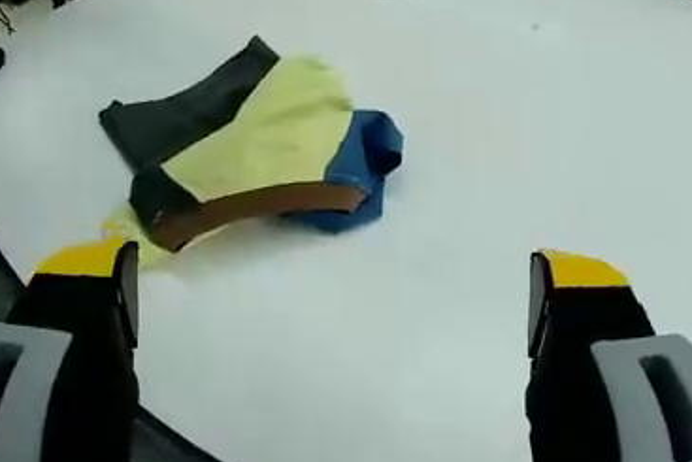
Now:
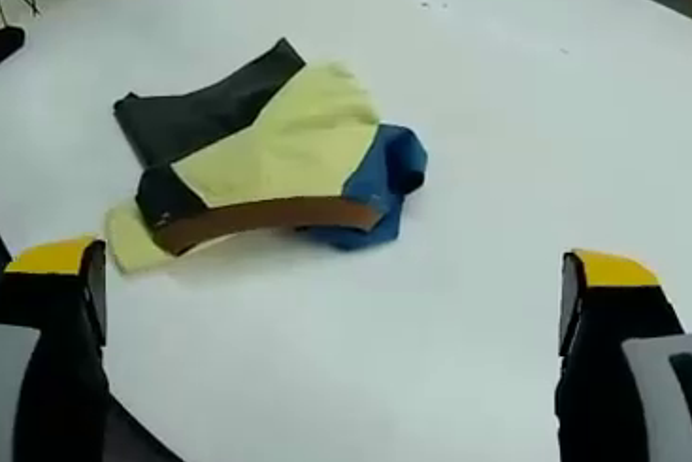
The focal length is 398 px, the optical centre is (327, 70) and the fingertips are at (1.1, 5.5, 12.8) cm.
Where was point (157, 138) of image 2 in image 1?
[144, 142]
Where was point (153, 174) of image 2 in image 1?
[144, 176]
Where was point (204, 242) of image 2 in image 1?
[198, 236]
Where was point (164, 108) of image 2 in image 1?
[149, 112]
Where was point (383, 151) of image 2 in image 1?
[360, 135]
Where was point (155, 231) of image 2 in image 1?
[151, 230]
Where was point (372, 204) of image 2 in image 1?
[354, 186]
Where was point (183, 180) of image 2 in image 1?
[174, 178]
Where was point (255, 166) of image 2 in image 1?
[240, 159]
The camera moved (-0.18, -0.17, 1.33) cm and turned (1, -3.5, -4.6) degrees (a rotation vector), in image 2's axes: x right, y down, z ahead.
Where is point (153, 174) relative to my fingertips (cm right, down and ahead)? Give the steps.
Same point in image 1: (144, 176)
Lens distortion: too large to triangulate
Estimated depth ~ 24.0 cm
Right of the camera ~ -11.5 cm
Down from the camera ~ 6.9 cm
Offset = (right, down, depth) - fingertips = (-11.5, 6.9, 24.0) - (1.1, 5.5, 12.8) = (-12.6, 1.4, 11.2) cm
Would the fingertips close on that exact spot? no
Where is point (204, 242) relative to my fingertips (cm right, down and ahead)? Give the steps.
Same point in image 1: (198, 236)
Lens distortion: too large to triangulate
Estimated depth ~ 21.8 cm
Right of the camera ~ -7.5 cm
Down from the camera ~ 10.5 cm
Offset = (right, down, depth) - fingertips = (-7.5, 10.5, 21.8) - (1.1, 5.5, 12.8) = (-8.6, 5.0, 9.0) cm
Would the fingertips close on that exact spot? no
